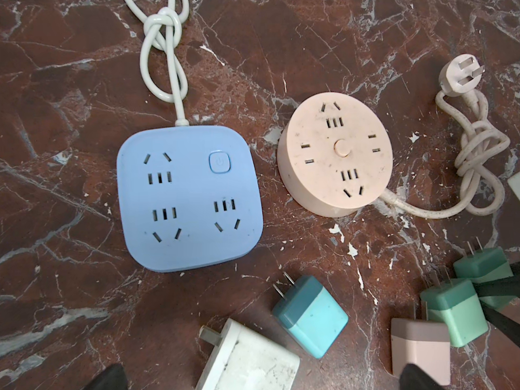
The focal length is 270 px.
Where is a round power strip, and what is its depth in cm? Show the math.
Location: (336, 157)
Edge pixels: (304, 100), (362, 206)
Size in pixels = √((362 - 304)² + (206 - 100)²) = 121 px
True size ≈ 9.9 cm
Depth = focal length · true size / size in pixels = 270 · 9.9 / 121 = 22.1 cm
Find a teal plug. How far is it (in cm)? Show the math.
Location: (451, 300)
Edge pixels: (437, 321), (479, 302)
Size in pixels = √((479 - 437)² + (321 - 302)²) = 46 px
True size ≈ 4.2 cm
Depth = focal length · true size / size in pixels = 270 · 4.2 / 46 = 24.7 cm
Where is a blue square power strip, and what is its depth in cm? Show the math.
Location: (190, 202)
Edge pixels: (178, 126), (199, 267)
Size in pixels = √((199 - 178)² + (267 - 126)²) = 143 px
True size ≈ 9.9 cm
Depth = focal length · true size / size in pixels = 270 · 9.9 / 143 = 18.7 cm
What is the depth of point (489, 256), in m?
0.257
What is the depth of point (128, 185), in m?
0.189
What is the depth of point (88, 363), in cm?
19.0
